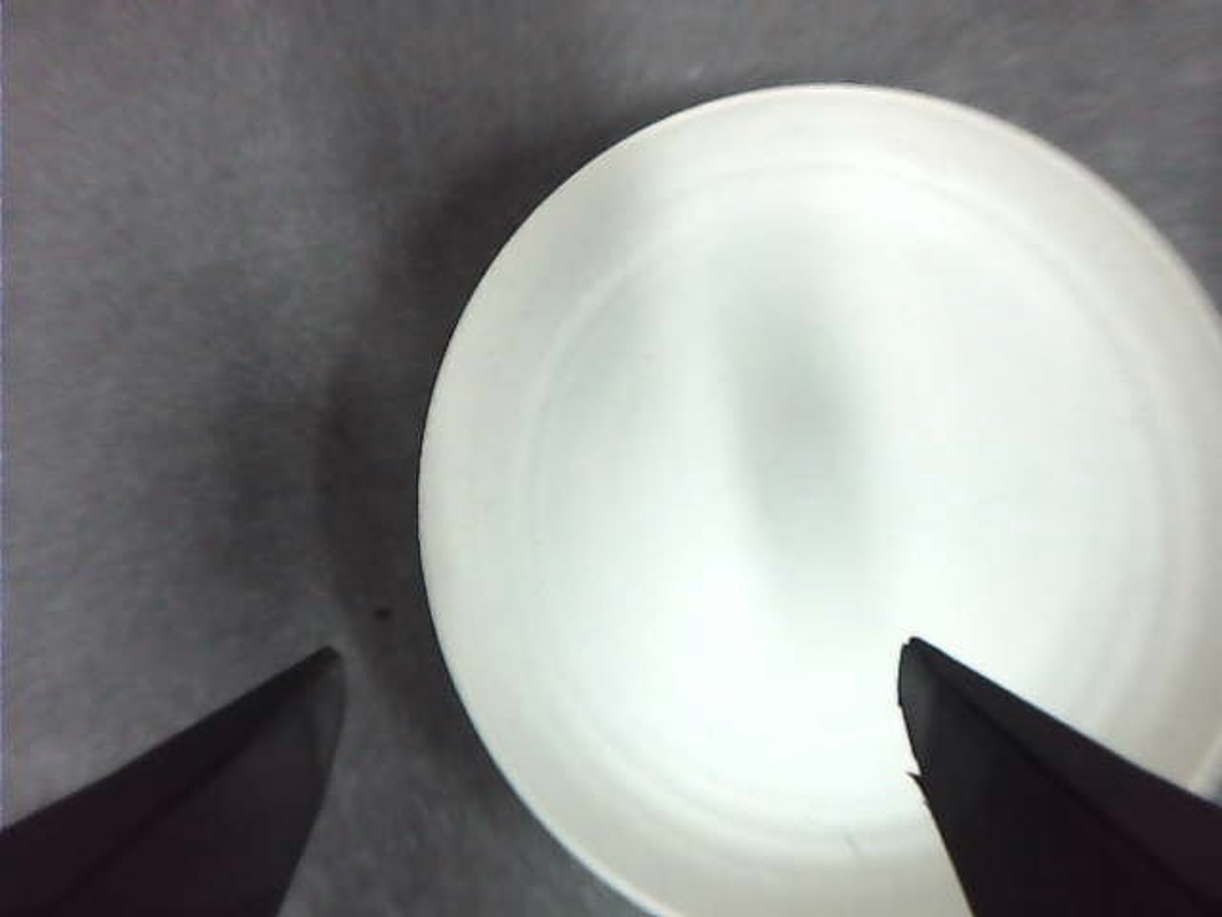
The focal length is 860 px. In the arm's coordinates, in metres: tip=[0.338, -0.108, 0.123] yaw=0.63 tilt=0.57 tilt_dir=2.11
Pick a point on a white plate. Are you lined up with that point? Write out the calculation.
White plate: pixel (833, 373)
Spot straight below the gripper: (607, 658)
Error right in the picture ≈ 0.060 m
Error up in the picture ≈ 0.074 m
Picture right, in the arm's axes = (cos(yaw), sin(yaw)) = (cos(0.63), sin(0.63)) = (0.808, 0.589)
Picture up, in the arm's axes = (-sin(yaw), cos(yaw)) = (-0.589, 0.808)
Move = error right × picture right + error up × picture up = 0.060 × (0.808, 0.589) + 0.074 × (-0.589, 0.808) = (0.005, 0.095) m
Goal = tip + move = (0.338, -0.108) + (0.005, 0.095) = (0.343, -0.013) m
Distance to move = √(0.005² + 0.095²) = 0.095 m
Lined up (within 0.02 m)? 0.095 ≥ 0.02, so no
